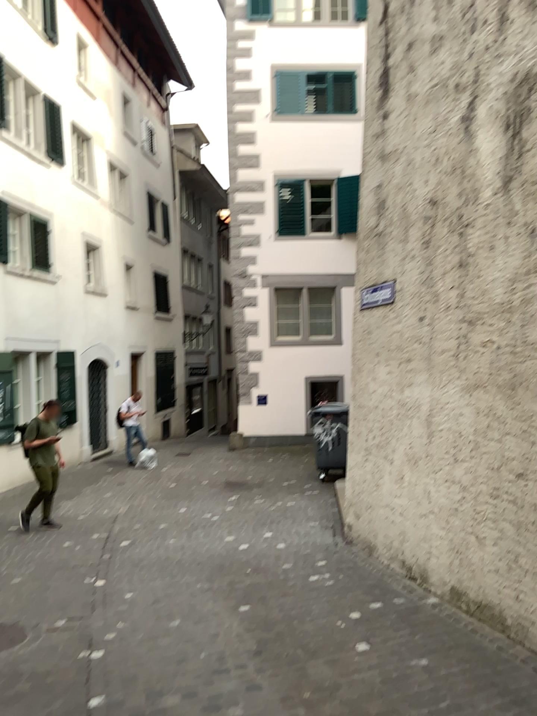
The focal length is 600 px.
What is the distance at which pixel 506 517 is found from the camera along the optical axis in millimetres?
3754

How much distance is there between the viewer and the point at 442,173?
4719 mm

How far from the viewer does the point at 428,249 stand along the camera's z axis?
196 inches

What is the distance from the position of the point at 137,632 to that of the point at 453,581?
237 centimetres

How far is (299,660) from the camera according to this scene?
378cm

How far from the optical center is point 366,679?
11.3 feet

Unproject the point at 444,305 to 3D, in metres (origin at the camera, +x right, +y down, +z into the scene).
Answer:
(1.36, -0.40, 4.62)

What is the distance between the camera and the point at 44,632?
454 centimetres

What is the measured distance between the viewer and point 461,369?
4316 millimetres

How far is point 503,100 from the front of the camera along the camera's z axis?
3.90m

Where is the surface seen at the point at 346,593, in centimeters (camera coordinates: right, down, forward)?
(63, 194, 488)

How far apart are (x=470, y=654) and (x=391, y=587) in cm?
128

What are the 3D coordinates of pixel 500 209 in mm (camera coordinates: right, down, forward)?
(1502, -950, 3879)

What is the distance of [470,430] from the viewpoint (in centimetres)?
418
